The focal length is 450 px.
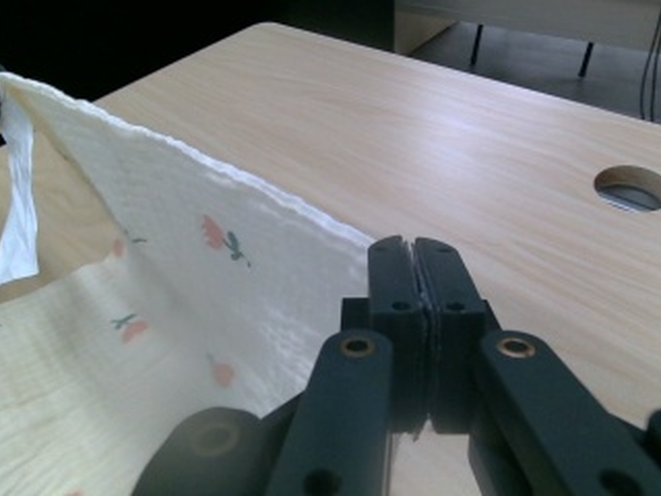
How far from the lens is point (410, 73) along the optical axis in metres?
0.463

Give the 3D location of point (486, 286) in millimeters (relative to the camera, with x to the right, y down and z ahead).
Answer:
(94, 23, 263)

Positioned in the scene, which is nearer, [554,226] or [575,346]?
[575,346]

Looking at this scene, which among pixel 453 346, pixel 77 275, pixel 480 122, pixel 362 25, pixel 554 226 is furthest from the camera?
pixel 362 25

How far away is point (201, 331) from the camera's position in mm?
269

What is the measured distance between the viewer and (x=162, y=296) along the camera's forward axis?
1.000 ft

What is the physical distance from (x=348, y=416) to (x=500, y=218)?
0.893 feet

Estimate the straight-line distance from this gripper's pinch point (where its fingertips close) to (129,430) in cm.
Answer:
20.4

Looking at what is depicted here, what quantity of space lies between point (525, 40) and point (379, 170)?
73.15 inches

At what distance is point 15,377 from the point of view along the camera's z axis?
0.290m

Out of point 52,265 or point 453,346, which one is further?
point 52,265

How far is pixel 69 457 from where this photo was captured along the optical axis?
243mm

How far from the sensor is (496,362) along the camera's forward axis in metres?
0.063

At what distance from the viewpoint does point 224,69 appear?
1.846 feet

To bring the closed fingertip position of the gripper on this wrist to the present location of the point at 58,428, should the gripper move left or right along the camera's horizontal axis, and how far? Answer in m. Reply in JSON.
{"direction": "left", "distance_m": 0.165}

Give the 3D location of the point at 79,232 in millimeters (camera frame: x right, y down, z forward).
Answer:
(-204, -13, 384)

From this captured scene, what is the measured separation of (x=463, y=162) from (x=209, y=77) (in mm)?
353

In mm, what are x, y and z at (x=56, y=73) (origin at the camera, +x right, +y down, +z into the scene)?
(-510, -328, 883)

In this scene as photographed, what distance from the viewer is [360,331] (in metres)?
0.072

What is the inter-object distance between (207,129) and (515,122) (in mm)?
297

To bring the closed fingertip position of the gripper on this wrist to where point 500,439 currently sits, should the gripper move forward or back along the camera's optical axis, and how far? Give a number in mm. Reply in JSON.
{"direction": "back", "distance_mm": 47}

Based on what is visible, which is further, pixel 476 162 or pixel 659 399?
pixel 476 162

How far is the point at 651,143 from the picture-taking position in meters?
0.317

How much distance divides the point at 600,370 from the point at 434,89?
30.9cm

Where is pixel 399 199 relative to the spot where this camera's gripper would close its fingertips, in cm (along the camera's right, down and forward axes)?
(3.3, -4.3, 22.1)

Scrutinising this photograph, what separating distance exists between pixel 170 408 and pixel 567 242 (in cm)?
25.3

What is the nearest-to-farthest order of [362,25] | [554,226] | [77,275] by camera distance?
[554,226]
[77,275]
[362,25]
